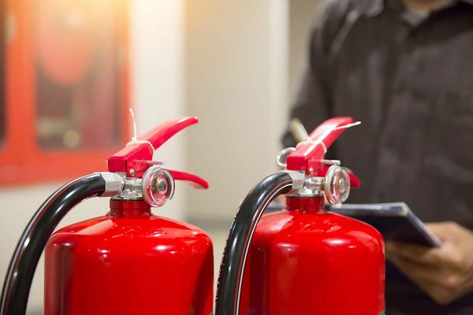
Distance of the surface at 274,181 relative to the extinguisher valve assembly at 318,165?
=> Approximately 8.8 cm.
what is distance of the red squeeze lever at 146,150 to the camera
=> About 93.6 cm from the camera.
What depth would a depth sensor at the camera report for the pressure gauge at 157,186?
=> The camera is 91.7 cm from the pressure gauge at 157,186.
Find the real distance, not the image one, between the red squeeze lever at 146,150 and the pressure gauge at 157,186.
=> roughly 4.1 cm
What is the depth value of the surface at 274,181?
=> That's 91.3 cm.
